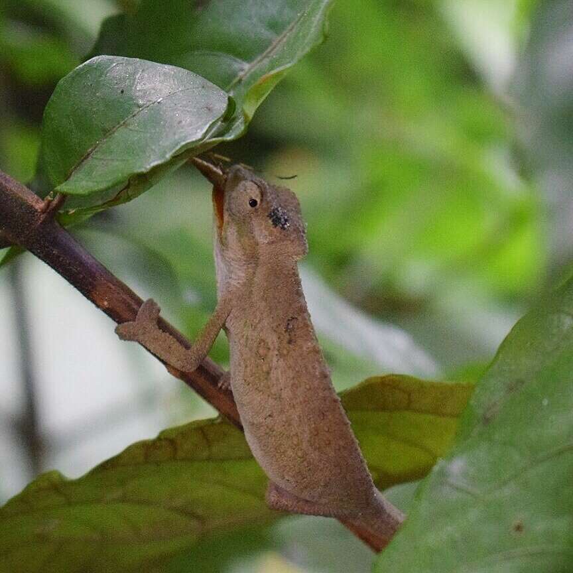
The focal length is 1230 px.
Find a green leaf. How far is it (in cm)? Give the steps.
Pixel: (125, 126)
Endpoints: (42, 163), (215, 86)
Apparent size = √((215 - 42)² + (163 - 86)²) = 189 px
Actual size ≈ 2.5 cm
Distance from the camera = focal length · actual size / apparent size = 1230 · 2.5 / 189 = 16.3 cm
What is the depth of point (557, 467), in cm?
15.3
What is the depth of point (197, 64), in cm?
18.2
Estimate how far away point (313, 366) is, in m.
0.204
